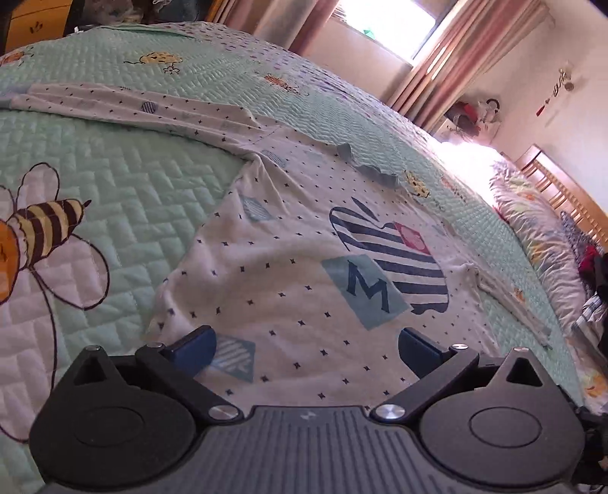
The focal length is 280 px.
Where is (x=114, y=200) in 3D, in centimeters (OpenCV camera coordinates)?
(-13.9, -4.5, 16.7)

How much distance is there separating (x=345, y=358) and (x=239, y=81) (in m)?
0.531

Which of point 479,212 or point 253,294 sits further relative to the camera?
point 479,212

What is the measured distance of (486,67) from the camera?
1672 millimetres

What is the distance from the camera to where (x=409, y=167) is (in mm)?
624

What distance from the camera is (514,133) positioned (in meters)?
1.725

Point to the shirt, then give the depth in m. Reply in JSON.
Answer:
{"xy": [289, 274], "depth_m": 0.199}

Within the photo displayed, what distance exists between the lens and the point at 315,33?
5.436ft

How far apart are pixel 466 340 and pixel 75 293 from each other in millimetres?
345

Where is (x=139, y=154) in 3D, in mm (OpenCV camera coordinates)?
(-149, -96, 208)

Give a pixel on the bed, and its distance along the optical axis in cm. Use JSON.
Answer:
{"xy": [114, 182], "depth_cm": 17.7}

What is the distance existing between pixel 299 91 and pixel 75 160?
58.7 cm

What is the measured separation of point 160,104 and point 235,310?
275 millimetres

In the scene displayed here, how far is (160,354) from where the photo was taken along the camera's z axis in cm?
8.5

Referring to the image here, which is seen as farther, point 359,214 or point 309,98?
point 309,98

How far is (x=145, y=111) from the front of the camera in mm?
257

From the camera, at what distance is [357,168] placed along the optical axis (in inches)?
16.07

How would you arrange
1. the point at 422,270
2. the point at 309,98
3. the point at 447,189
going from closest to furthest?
1. the point at 422,270
2. the point at 309,98
3. the point at 447,189

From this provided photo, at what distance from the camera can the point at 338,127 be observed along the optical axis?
54.1cm
